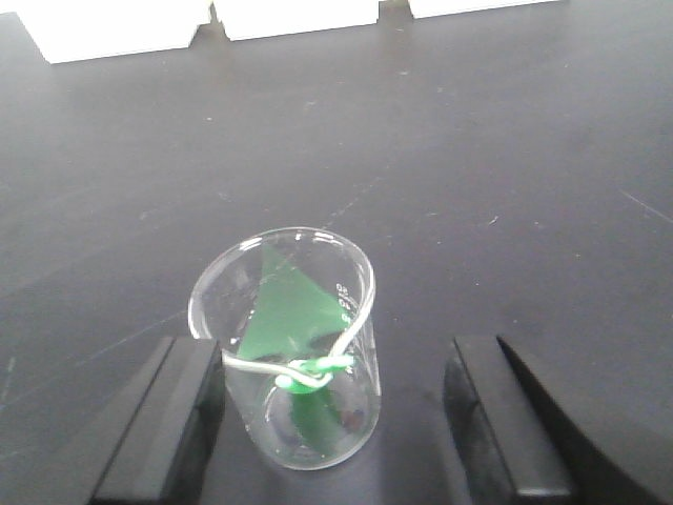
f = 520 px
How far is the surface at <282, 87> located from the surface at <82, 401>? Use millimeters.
247 mm
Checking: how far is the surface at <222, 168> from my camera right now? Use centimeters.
29.6 cm
